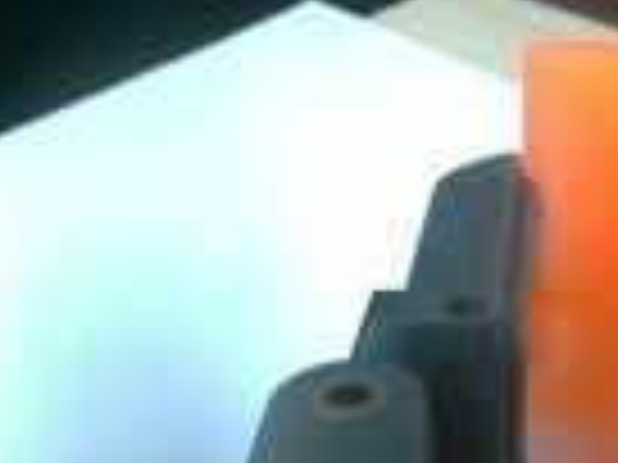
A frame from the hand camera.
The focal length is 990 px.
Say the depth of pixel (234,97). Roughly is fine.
48 centimetres
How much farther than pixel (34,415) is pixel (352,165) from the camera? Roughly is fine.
8 centimetres
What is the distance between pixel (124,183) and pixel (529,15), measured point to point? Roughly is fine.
24 centimetres
